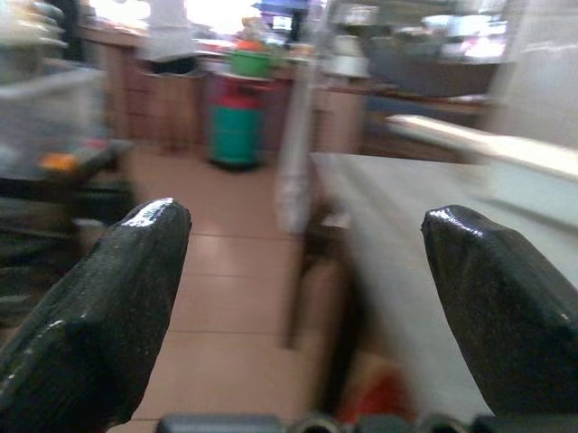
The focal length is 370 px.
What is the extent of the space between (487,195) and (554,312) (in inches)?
15.85

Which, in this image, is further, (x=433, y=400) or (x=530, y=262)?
(x=433, y=400)

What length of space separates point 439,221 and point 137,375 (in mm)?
76

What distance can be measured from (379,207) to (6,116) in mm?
982

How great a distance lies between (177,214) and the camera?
9.0 cm

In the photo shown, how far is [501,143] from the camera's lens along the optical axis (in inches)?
16.01

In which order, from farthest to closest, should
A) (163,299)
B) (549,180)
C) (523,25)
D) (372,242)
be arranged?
(523,25)
(549,180)
(372,242)
(163,299)

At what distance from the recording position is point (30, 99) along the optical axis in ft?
3.02

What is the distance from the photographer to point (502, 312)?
0.223ft

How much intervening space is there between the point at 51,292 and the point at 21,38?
1125 millimetres

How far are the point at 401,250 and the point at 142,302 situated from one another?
0.26 metres

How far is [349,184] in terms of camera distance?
41.1 cm

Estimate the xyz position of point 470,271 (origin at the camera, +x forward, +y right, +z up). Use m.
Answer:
(0.078, 0.038, -0.013)

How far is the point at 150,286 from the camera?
7.2 centimetres

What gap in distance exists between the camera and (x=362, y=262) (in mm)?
292

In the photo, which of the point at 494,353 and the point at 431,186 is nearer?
the point at 494,353

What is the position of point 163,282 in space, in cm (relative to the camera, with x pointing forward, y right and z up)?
(7.9, -2.8, -1.5)

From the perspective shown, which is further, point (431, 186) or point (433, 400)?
point (431, 186)

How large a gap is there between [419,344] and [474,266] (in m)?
0.15

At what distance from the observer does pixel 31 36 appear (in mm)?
912

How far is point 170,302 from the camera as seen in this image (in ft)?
0.28

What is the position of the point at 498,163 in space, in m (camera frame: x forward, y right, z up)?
(0.405, 0.226, 0.052)

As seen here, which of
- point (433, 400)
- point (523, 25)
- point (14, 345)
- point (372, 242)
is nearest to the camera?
point (14, 345)
